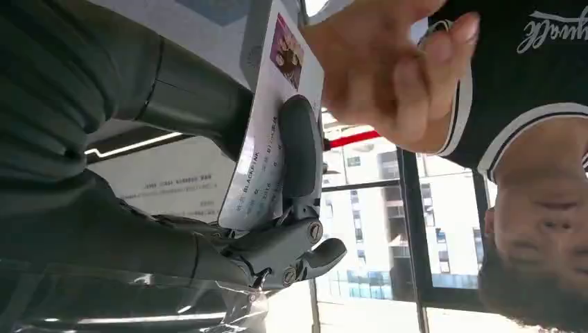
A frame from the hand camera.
In camera coordinates, the surface at x=104, y=140 has a depth of three hundred sixty centimetres.
In camera coordinates, the surface at x=256, y=16 has a depth of one hundred twenty-nine centimetres.
The distance separating the surface at x=104, y=140 and the surface at x=256, y=16 is roughly three hundred sixteen centimetres.
